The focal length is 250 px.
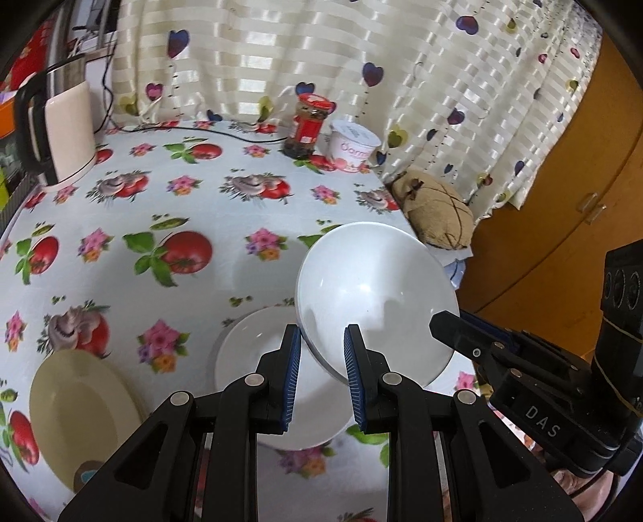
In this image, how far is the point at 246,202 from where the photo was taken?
0.35 meters

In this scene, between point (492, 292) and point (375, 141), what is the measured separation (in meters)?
0.81

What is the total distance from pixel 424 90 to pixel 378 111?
0.544 feet

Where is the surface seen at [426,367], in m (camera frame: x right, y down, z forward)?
(0.069, 0.063, 0.141)

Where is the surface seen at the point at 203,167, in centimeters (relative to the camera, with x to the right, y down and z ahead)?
(-20.4, -18.0, 37.3)

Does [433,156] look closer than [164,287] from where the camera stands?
No

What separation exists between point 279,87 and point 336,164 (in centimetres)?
22.6

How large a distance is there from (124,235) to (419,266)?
0.34 meters

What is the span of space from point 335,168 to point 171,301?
0.42m

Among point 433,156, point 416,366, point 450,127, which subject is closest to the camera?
point 416,366

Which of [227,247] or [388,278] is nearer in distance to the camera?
[388,278]

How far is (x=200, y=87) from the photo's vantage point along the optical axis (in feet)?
1.23

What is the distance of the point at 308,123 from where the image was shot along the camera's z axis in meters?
0.41

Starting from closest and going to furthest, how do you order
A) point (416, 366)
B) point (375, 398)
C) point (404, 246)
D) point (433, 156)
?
point (375, 398), point (416, 366), point (404, 246), point (433, 156)

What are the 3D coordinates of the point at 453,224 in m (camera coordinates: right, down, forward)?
(0.388, -0.131, 0.631)

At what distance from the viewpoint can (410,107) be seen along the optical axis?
53.6 centimetres

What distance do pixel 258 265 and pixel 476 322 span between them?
242mm

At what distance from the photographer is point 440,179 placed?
2.675ft

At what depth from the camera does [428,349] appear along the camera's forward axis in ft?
0.49

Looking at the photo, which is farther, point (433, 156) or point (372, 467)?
point (433, 156)

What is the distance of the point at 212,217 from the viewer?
0.32 meters

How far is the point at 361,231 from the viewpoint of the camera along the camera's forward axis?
0.17 meters

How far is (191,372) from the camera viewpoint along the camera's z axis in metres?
0.20
